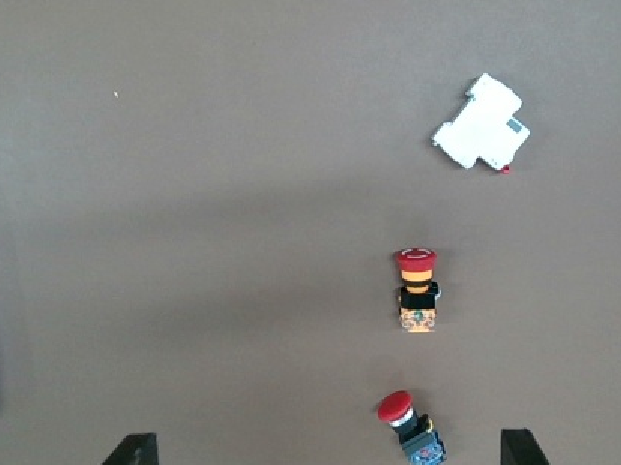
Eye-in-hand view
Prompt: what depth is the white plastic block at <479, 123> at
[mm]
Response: It's 506 millimetres away.

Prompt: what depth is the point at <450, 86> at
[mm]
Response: Depth: 533 millimetres.

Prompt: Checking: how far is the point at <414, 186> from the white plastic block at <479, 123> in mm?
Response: Estimated: 88 millimetres.

